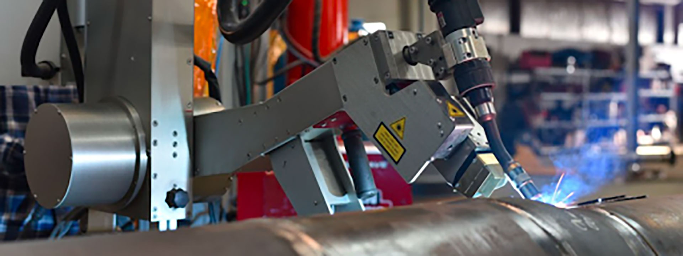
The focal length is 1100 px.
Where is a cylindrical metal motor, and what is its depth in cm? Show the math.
Position in the image: (85, 155)
Edges: (24, 160), (145, 151)
Span in pixels = √((145 − 24)² + (160 − 151)²) = 121 px
Actual span ≈ 16.5 cm
Depth = focal length × actual span / span in pixels = 1100 × 16.5 / 121 = 150.0 cm
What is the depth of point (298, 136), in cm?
141.5
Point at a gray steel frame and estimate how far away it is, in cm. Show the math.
Position in the image: (313, 107)
Edges: (195, 156), (459, 105)
Span in pixels = √((459 − 195)² + (156 − 105)²) = 269 px
Actual span ≈ 34.2 cm
Depth = focal length × actual span / span in pixels = 1100 × 34.2 / 269 = 139.9 cm
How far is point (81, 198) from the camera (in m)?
1.479
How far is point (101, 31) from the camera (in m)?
1.606
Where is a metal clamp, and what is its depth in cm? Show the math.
Position in the image: (467, 45)
Edges: (446, 36), (490, 56)
Span in pixels = √((490 − 446)² + (56 − 36)²) = 48 px
Actual span ≈ 5.4 cm
Depth = focal length × actual span / span in pixels = 1100 × 5.4 / 48 = 123.8 cm
